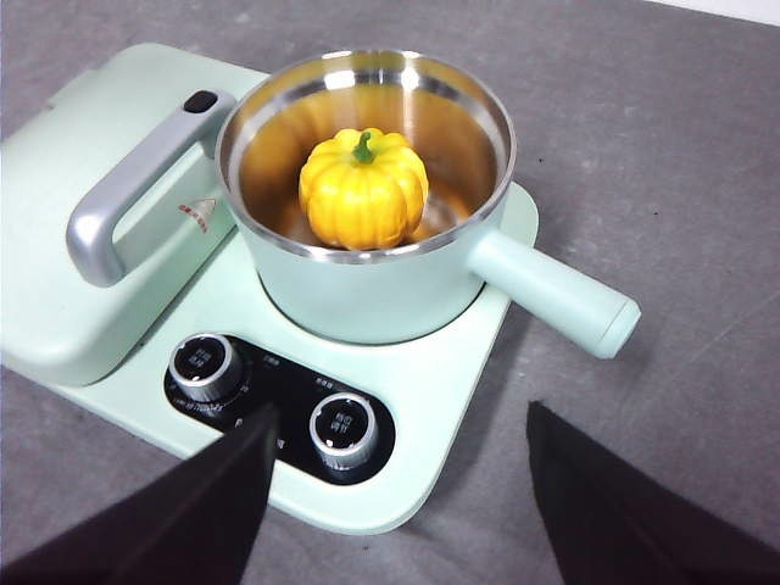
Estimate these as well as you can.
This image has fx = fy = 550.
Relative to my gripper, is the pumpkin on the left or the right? left
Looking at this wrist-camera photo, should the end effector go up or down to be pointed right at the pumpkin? up
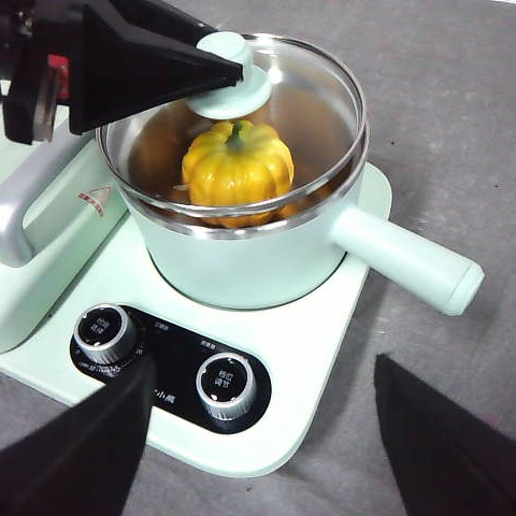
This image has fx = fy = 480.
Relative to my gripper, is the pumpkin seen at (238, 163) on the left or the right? left
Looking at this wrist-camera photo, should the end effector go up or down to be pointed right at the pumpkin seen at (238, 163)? up
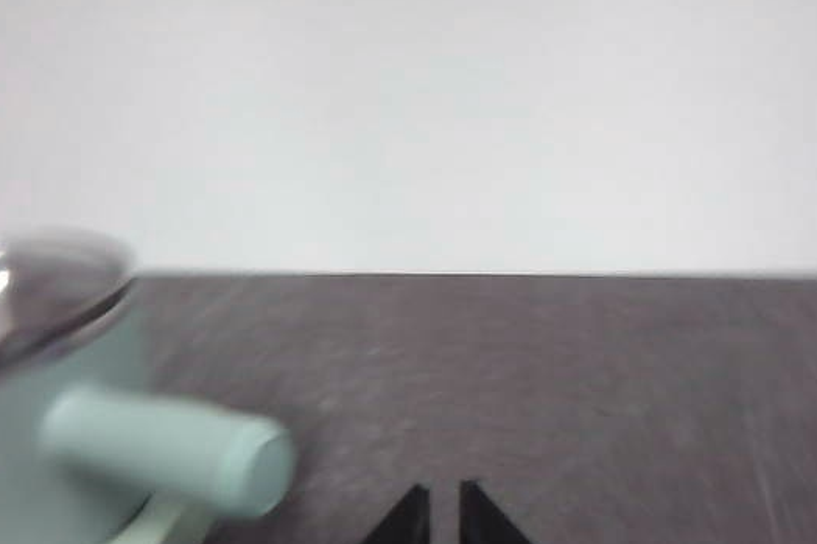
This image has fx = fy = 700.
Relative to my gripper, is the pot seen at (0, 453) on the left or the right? left
